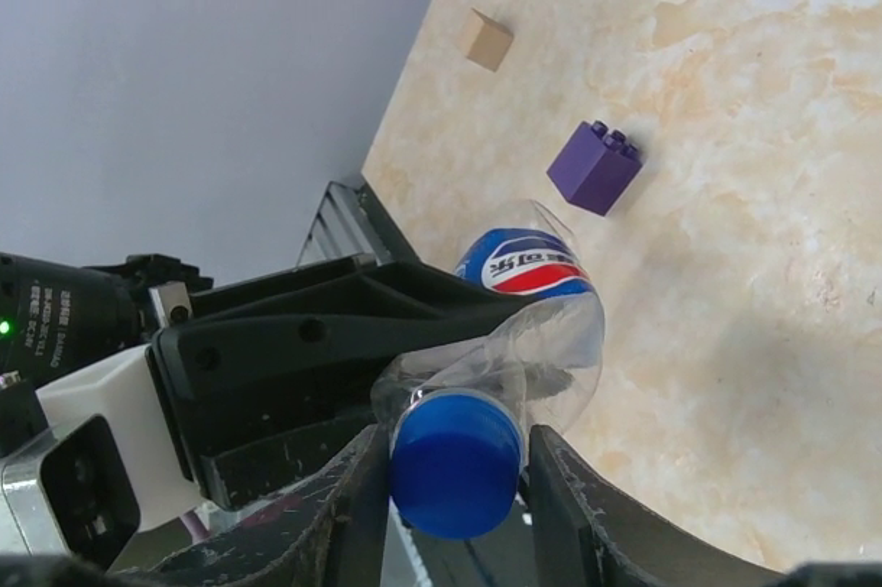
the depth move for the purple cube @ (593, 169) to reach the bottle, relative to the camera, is closer
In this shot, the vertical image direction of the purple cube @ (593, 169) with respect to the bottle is up.
